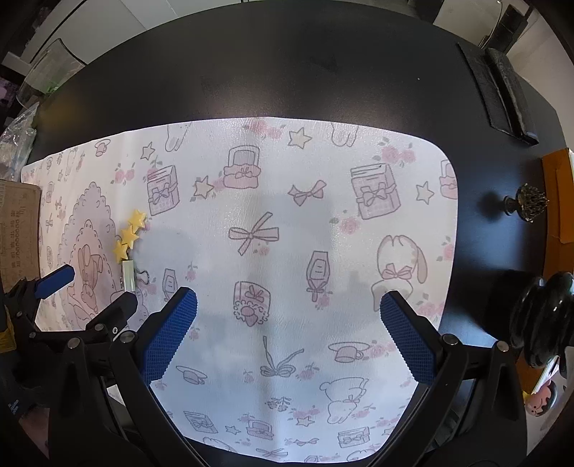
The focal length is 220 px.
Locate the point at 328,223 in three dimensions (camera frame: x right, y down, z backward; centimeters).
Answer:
(3.0, -0.3, -16.2)

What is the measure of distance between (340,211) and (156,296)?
18.0 centimetres

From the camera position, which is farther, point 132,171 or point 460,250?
point 132,171

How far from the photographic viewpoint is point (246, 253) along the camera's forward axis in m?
0.17

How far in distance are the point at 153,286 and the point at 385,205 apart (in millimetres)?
215

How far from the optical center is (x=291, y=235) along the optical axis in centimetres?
16.4

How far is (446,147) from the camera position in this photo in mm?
154

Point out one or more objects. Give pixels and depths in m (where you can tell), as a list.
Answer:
- black table [305,72]: 0.166 m
- orange box [556,201]
- small ornate knob [527,205]

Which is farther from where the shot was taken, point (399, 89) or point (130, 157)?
point (130, 157)

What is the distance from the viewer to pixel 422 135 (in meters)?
0.16

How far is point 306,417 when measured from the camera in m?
0.16

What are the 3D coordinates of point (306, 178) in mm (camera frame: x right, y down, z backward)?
(14, -37, -164)

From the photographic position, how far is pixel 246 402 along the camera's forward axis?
0.17 metres

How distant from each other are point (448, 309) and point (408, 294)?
0.05 metres

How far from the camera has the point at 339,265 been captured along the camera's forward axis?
6.34 inches

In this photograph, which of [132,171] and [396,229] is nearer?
[396,229]

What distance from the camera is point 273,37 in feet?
0.55

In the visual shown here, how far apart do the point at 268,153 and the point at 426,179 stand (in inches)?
5.24
